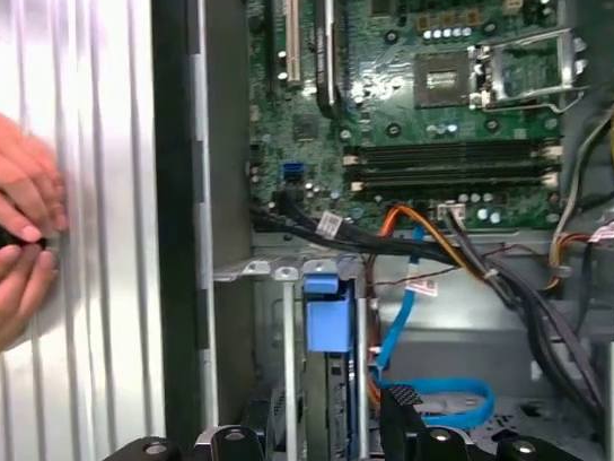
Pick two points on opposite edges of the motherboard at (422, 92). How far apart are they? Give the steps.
Physical size ≈ 24.9 cm
Endpoints: (250, 92), (575, 92)
Size in the image = 575 - 250 = 325 px
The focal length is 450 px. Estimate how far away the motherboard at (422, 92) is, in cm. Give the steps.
Distance from the camera = focal length · physical size / size in the image = 450 · 24.9 / 325 = 34.5 cm
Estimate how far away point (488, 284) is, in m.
0.299
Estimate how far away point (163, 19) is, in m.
0.226
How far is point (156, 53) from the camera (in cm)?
22.7
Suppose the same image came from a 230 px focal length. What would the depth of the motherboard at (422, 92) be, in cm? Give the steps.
Distance from the camera = focal length · physical size / size in the image = 230 · 24.9 / 325 = 17.6 cm
